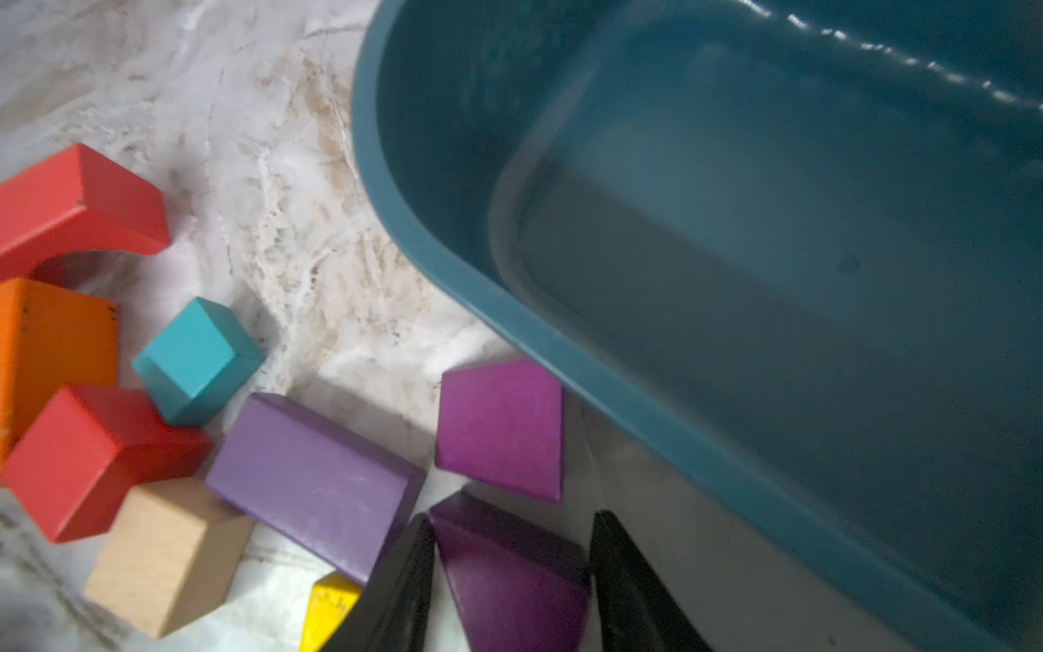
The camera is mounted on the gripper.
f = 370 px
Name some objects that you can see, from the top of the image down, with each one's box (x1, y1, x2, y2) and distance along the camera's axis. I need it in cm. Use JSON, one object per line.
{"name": "teal plastic bin", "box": [353, 0, 1043, 652], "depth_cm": 11.5}
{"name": "teal cube", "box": [132, 297, 264, 427], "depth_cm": 12.1}
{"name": "natural wood block", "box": [84, 478, 254, 638], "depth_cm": 10.2}
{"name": "yellow block", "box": [299, 572, 362, 652], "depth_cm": 9.9}

